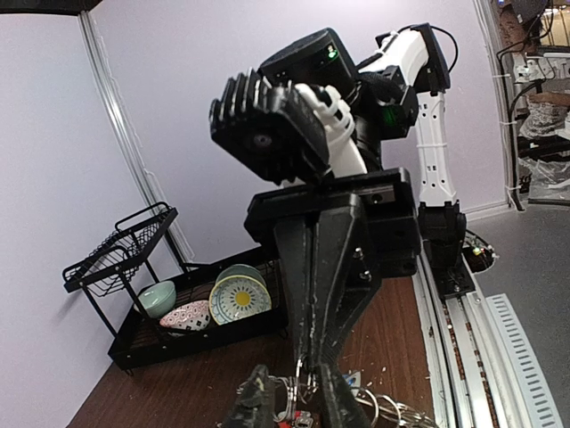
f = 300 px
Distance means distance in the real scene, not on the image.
- how far away is point (404, 131) from point (396, 356)
- Around 0.337 metres.
- Any idea how far point (384, 337) is from point (305, 102)?
- It's about 0.441 metres.
- Point (384, 337) closer than 0.3 metres to the lens? Write 1 for yes and 0 for no.
- 0
